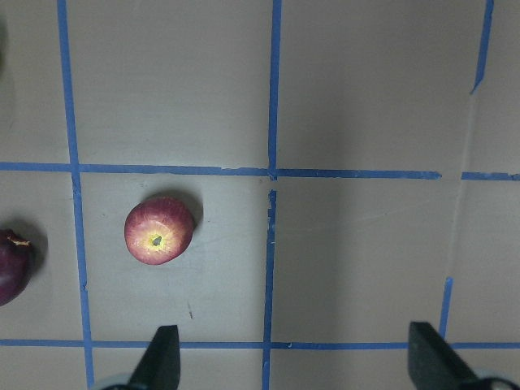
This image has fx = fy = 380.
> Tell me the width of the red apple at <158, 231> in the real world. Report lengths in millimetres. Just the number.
75
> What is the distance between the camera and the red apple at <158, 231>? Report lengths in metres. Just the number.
0.408
